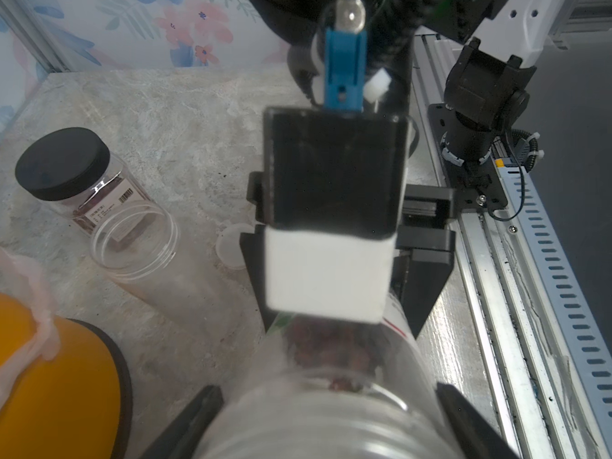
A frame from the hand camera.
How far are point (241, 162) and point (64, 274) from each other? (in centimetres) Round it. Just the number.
26
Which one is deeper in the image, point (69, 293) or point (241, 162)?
point (241, 162)
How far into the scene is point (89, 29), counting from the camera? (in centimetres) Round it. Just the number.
62
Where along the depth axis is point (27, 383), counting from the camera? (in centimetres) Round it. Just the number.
22
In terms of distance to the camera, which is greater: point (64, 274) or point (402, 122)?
point (64, 274)
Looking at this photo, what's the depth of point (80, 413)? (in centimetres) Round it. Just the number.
26
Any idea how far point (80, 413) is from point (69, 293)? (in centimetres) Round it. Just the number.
18
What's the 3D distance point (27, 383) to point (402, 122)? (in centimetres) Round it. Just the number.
28
